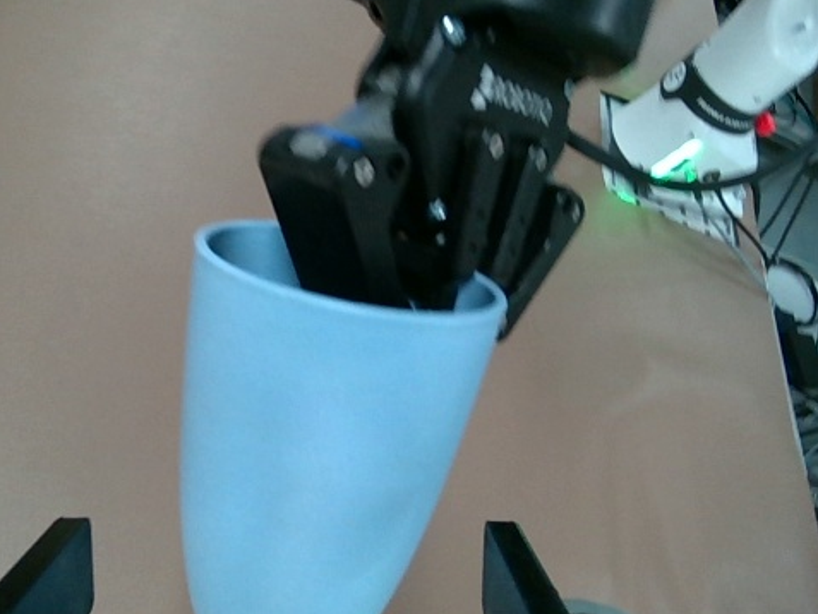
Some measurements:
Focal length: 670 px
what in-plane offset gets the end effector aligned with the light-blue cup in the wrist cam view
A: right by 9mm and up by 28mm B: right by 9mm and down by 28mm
A
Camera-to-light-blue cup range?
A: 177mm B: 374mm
A
